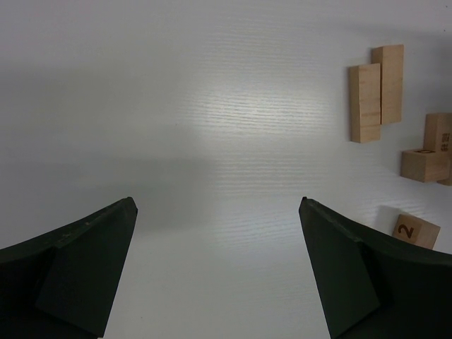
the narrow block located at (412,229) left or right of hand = right
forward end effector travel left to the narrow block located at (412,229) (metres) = 0.064
